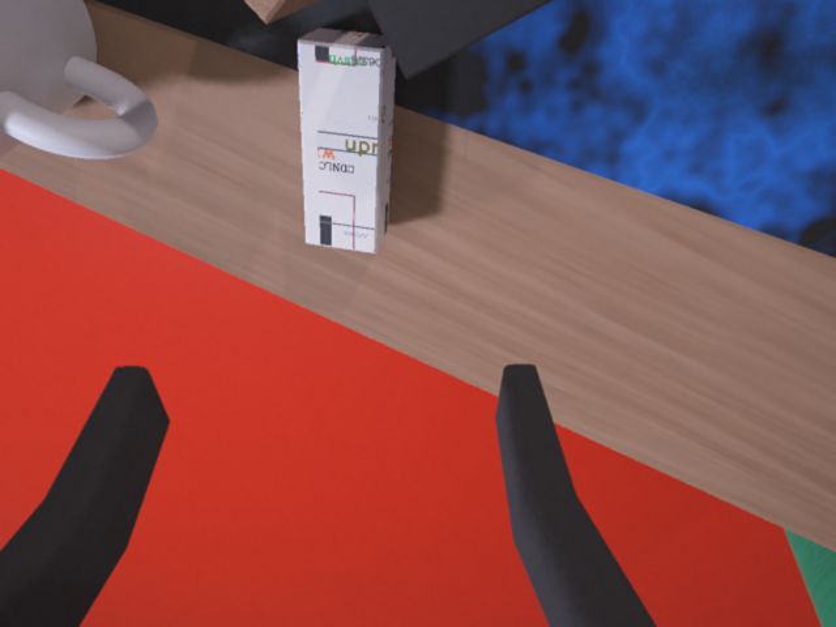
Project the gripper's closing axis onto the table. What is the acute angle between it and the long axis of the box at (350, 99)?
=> 87 degrees
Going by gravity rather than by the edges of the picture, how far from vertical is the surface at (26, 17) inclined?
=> 7 degrees
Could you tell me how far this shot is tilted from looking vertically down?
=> 36 degrees
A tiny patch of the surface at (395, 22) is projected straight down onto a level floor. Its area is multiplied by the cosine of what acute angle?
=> 0 degrees
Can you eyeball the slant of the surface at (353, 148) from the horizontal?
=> 0 degrees
